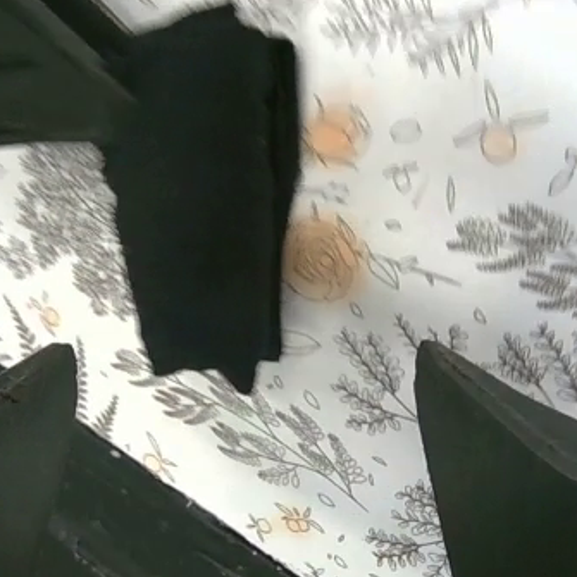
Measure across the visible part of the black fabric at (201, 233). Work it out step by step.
Physical size ≈ 11.3 cm
Edges: (201, 12), (201, 369)
Size in the image = 369 - 12 = 357 px
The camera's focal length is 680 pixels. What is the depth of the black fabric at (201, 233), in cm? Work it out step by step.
Depth = focal length · physical size / size in the image = 680 · 11.3 / 357 = 21.5 cm
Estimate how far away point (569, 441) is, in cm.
9.0
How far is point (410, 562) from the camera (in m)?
0.222
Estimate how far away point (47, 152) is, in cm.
26.2
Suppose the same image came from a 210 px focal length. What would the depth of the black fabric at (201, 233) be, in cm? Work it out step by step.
Depth = focal length · physical size / size in the image = 210 · 11.3 / 357 = 6.6 cm
